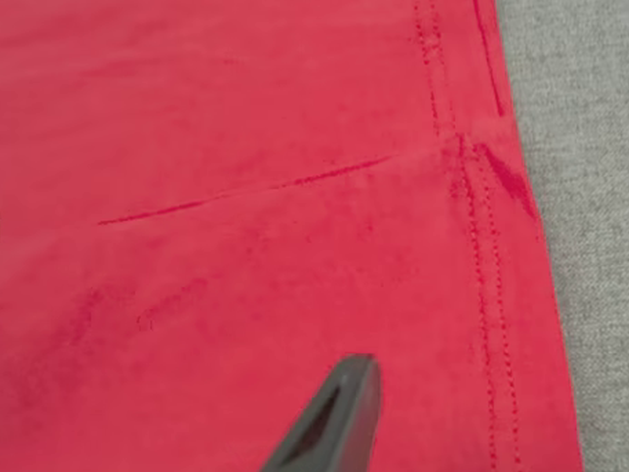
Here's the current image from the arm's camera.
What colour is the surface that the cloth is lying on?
The surface under the cloth is grey.
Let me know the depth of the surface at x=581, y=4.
Approximately 20.3 centimetres
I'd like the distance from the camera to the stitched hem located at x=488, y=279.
Approximately 15.6 centimetres
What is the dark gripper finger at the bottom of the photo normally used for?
Gripping and picking things up
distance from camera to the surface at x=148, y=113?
Approximately 22.4 centimetres
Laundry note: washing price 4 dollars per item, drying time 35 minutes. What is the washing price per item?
4 dollars
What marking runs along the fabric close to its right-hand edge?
Two rows of stitching
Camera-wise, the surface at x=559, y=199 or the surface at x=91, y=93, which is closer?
The surface at x=559, y=199
